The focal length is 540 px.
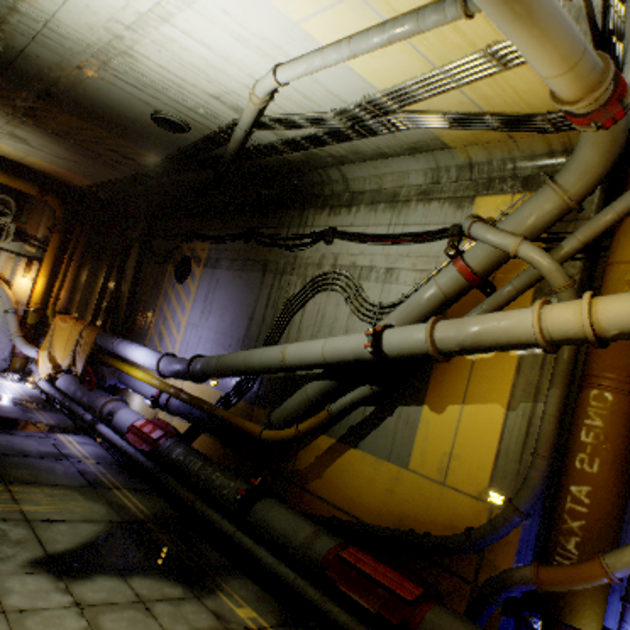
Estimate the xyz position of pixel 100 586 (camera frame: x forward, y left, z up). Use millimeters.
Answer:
(6217, 2500, -3153)

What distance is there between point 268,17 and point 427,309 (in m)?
4.55

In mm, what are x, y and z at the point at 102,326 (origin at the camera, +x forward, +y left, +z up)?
(18552, 7477, -377)

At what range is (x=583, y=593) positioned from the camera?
634 cm

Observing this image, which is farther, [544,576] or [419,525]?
[419,525]

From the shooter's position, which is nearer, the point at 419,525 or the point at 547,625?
the point at 547,625

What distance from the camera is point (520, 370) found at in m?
7.69

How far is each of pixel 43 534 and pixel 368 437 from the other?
16.7 ft

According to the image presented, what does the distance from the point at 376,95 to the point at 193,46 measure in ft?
9.15

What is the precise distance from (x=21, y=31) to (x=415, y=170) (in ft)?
23.4

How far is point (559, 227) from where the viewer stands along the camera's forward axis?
7813 millimetres

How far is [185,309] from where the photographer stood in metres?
14.9

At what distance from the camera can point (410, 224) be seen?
9791mm

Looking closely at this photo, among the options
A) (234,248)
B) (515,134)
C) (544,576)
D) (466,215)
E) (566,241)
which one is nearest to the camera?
(544,576)

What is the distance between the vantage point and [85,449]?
461 inches

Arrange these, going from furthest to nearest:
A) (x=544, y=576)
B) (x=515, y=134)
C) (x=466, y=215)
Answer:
(x=466, y=215)
(x=515, y=134)
(x=544, y=576)

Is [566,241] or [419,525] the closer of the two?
[566,241]

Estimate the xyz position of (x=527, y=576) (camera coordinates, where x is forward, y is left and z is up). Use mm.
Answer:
(6296, -2356, -2920)

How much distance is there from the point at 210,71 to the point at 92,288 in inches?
565

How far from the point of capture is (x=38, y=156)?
16648 mm

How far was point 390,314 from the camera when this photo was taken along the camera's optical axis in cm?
870

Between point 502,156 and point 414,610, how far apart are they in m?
6.55

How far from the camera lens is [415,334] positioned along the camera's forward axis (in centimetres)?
757
